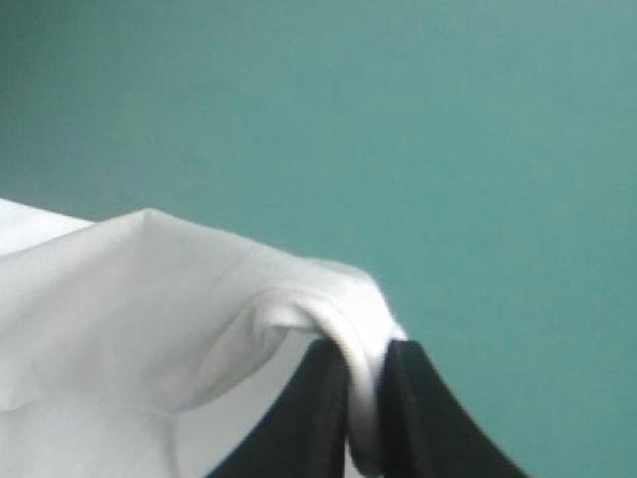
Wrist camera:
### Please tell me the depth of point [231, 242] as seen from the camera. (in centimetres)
27.9 cm

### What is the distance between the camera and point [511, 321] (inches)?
12.6 in

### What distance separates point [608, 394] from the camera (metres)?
0.327 m

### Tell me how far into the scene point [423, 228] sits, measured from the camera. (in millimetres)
315 mm

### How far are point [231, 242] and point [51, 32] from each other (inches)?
4.5 in

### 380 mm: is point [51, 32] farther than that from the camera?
no

